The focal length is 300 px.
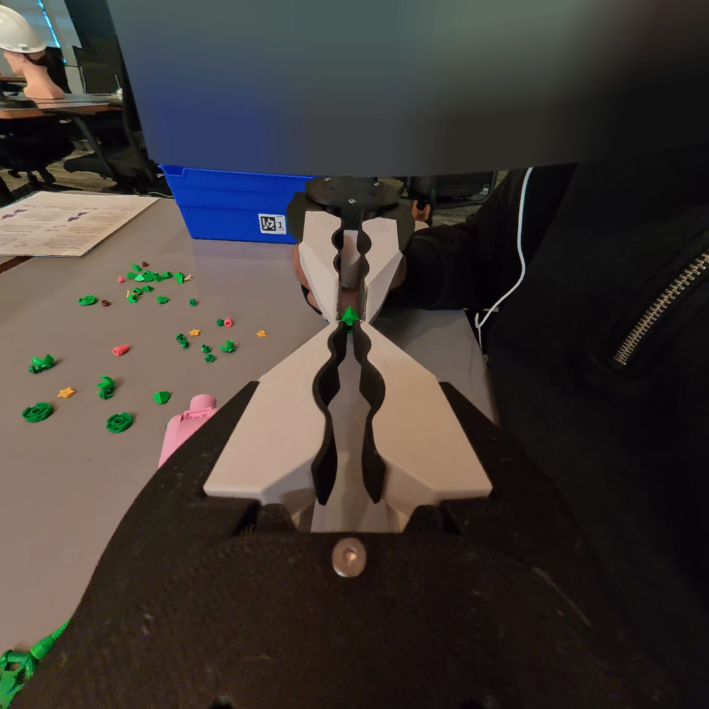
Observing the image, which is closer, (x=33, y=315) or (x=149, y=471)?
(x=149, y=471)

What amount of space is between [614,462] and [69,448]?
1.143 feet

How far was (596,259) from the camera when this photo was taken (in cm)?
18.6

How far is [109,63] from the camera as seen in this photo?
9.961ft

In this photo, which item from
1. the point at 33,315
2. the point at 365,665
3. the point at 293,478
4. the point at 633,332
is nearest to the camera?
the point at 365,665

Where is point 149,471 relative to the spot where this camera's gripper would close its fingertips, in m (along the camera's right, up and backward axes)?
(-0.139, -0.094, -0.048)

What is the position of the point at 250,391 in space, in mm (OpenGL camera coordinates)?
(-32, -11, -91)

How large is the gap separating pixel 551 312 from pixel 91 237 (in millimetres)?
611

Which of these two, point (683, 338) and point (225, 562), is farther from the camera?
point (683, 338)

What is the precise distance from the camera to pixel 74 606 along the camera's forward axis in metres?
0.148

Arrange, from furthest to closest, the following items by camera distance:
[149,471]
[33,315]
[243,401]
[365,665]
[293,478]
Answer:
[33,315] → [149,471] → [243,401] → [293,478] → [365,665]

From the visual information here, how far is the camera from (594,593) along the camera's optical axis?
49 millimetres

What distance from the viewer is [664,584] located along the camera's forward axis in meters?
0.141

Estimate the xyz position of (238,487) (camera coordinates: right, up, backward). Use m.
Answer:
(-0.025, -0.029, -0.065)

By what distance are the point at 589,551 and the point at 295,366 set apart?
194 mm

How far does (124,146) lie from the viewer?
1923 mm

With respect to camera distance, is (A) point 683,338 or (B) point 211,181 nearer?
(A) point 683,338

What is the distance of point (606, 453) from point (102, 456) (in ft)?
1.056

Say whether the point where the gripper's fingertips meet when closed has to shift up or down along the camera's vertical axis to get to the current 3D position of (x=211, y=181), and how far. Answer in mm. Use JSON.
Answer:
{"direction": "up", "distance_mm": 227}

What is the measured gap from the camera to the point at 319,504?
0.188 metres

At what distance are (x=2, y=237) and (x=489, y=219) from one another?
2.214 feet

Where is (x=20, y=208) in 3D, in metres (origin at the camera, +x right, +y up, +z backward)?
(-0.583, 0.255, -0.520)

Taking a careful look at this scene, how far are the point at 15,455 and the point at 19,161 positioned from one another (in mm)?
2678

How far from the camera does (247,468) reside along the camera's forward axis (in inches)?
2.70

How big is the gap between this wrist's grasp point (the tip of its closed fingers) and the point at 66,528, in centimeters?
20.4

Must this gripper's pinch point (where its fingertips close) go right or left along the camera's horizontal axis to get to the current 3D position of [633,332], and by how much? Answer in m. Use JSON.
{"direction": "right", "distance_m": 0.149}

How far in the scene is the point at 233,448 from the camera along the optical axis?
0.074 meters
